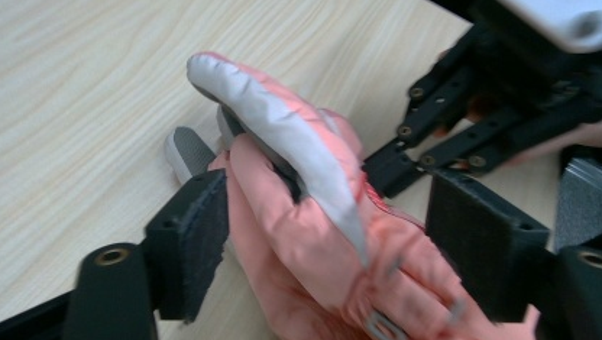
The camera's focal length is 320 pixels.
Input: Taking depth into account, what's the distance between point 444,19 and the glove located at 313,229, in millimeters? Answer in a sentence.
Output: The Euclidean distance from point 444,19 to the glove located at 313,229 measures 334 mm.
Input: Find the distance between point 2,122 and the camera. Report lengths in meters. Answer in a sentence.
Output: The range from the camera to point 2,122 is 0.198 m.
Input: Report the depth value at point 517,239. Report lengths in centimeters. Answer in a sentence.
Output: Along the camera's viewing axis, point 517,239 is 6.7 cm out.
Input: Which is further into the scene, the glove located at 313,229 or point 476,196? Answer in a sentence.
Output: Between the glove located at 313,229 and point 476,196, the more distant from the lens is the glove located at 313,229.
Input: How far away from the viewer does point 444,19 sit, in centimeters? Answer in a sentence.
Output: The depth of point 444,19 is 35.0 cm.
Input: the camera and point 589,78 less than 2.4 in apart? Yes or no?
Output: No
